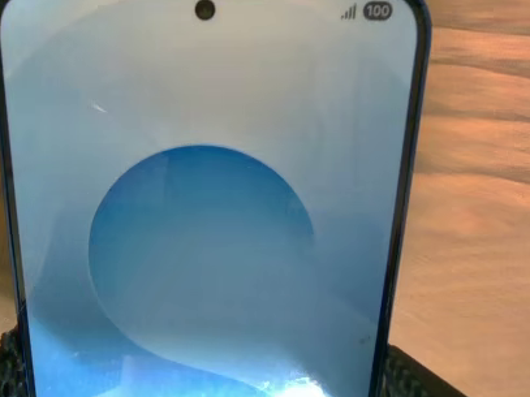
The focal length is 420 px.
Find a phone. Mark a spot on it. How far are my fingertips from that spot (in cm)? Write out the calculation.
Where the fingertips would meet: pixel (201, 369), depth ≈ 9.5 cm
Phone: pixel (209, 107), depth ≈ 7.7 cm
Forward = object depth - fingertip depth = 7.7 - 9.5 = -1.8 cm
Right of the fingertips ≈ 0.2 cm
Down from the fingertips ≈ -5.4 cm
Straight-line distance = √(forward² + right² + down²) = √((-1.8)² + 0.2² + (-5.4)²) = 5.7 cm
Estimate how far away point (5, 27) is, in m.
0.073
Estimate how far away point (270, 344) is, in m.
0.089
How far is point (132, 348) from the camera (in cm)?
8.9
